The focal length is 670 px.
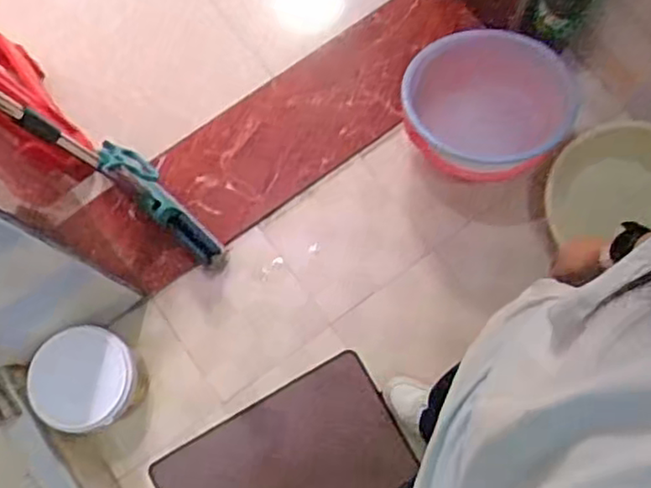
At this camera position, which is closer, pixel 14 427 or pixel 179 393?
pixel 14 427

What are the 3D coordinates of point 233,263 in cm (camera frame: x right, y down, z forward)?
(-21.9, 4.7, 159.7)

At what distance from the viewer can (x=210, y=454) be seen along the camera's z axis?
1.49m

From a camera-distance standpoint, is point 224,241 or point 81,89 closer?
point 224,241

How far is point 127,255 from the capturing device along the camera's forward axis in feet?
5.18

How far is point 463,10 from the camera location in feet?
6.03

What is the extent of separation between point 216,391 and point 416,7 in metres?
1.11

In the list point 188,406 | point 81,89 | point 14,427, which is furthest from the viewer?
point 81,89

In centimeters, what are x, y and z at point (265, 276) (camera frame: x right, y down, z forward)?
(-14.2, 7.7, 159.2)

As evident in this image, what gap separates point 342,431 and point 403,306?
31.8 cm

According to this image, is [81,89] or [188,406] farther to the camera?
[81,89]

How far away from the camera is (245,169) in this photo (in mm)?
1689

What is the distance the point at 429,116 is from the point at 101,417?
102.0cm

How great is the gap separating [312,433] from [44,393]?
22.85 inches

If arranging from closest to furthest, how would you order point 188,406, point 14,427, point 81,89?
point 14,427
point 188,406
point 81,89

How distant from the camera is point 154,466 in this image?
1.46m

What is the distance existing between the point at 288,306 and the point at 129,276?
37.5 centimetres

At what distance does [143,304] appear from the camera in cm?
155.0

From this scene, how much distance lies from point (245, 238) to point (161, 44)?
615mm

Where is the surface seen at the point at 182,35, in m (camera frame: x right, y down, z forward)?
(-0.388, -0.565, 1.819)

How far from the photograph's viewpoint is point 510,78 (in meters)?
1.60

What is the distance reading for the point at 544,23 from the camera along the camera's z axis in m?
1.54

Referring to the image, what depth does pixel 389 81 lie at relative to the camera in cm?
171.7
